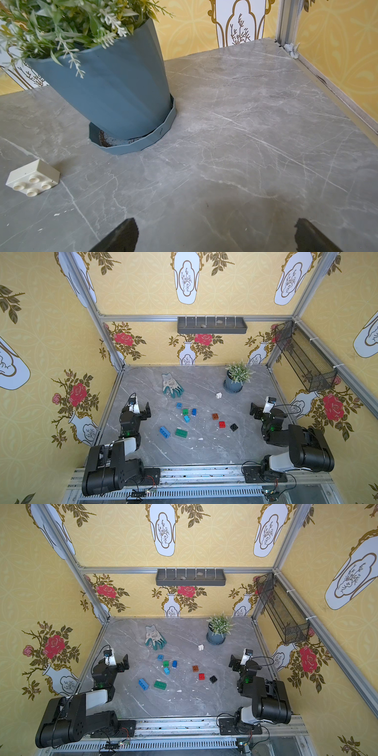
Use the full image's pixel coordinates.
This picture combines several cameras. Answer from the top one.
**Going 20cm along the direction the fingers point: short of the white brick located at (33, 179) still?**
No

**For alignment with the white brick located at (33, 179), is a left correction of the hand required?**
Yes

